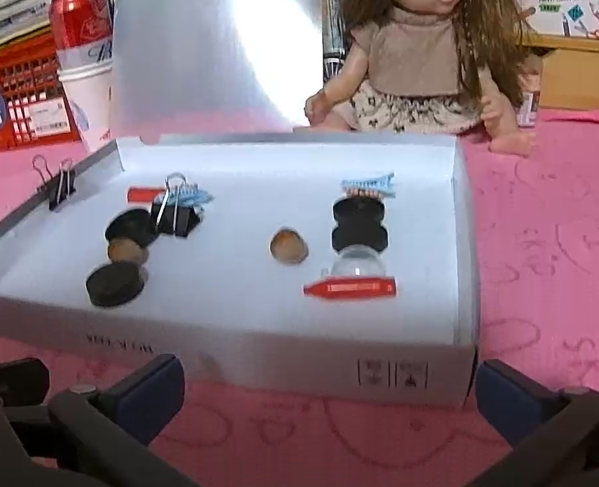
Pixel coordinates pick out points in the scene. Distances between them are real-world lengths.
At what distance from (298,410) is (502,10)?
0.401 meters

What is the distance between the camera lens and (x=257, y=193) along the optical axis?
0.361m

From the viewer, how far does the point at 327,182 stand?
14.34 inches

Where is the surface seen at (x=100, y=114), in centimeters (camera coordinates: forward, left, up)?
(49.5, 21.9, 13.9)

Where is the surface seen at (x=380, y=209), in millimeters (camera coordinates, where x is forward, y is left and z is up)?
(316, -52, 22)

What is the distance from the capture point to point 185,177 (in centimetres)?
40.1

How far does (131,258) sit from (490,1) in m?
0.376

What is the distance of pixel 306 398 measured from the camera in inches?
7.77

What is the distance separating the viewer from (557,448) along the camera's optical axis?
6.5 centimetres

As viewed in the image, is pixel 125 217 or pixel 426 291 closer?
pixel 426 291

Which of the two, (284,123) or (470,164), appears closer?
(470,164)

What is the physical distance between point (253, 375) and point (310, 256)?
10.2 cm

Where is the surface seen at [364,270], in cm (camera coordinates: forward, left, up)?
(25.9, -3.4, -1.4)

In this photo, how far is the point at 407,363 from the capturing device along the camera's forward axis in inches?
6.87

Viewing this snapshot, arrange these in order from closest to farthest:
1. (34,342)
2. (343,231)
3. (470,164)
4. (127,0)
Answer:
(34,342) → (343,231) → (470,164) → (127,0)

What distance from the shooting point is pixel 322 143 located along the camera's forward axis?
378 millimetres

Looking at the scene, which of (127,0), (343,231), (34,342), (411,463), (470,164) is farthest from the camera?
(127,0)

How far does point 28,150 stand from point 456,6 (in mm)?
536

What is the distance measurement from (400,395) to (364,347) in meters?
0.028

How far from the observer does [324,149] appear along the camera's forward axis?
37.9 cm

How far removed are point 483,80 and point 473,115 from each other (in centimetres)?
3.9

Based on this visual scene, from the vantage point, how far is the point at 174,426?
0.191 m

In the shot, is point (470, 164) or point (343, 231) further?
point (470, 164)
